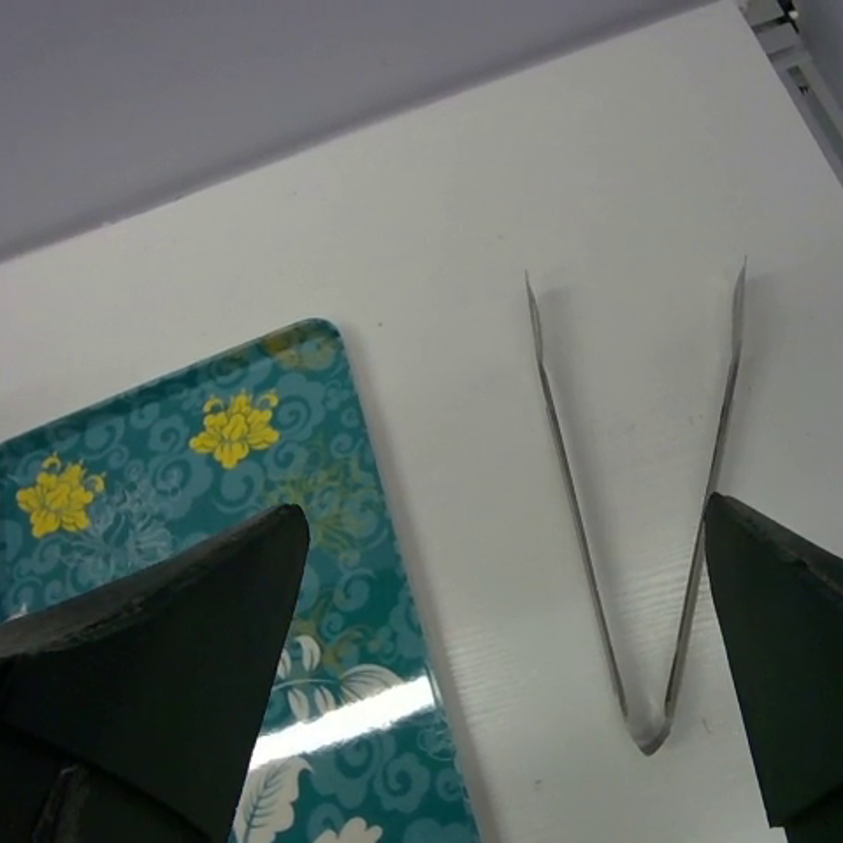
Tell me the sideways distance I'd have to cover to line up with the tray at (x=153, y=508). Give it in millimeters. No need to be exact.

231 left

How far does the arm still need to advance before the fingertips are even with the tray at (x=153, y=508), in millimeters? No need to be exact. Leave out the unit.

161

